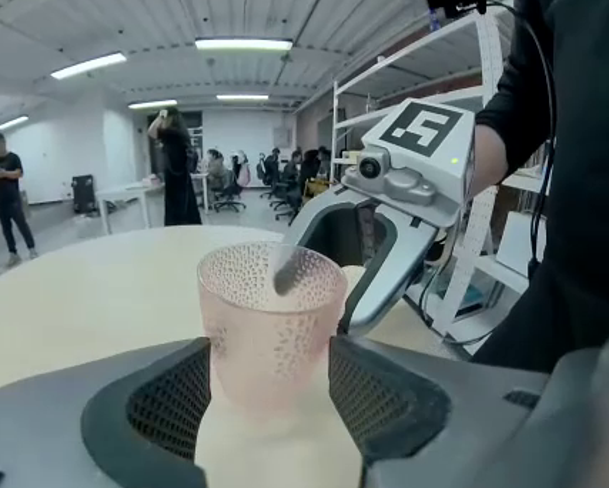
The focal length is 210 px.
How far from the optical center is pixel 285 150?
5.24m

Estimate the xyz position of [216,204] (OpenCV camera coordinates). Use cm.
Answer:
(-176.7, -79.3, 403.1)

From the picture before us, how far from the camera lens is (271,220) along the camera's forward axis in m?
3.53

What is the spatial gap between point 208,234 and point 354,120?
207.9 cm

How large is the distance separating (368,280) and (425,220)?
0.06 metres

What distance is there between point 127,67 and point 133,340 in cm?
477.4

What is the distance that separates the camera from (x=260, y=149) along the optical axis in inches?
199.26

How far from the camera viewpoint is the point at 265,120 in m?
4.85

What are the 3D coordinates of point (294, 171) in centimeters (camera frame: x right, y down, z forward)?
(-17.1, -139.3, 402.2)

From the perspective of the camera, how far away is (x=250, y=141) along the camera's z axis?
4.94 metres

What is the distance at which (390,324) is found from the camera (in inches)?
13.07

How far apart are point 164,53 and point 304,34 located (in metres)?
2.22

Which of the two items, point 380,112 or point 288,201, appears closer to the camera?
point 380,112

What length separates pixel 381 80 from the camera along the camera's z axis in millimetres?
1868

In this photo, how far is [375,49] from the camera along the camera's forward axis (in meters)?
2.33

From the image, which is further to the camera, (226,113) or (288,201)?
(226,113)
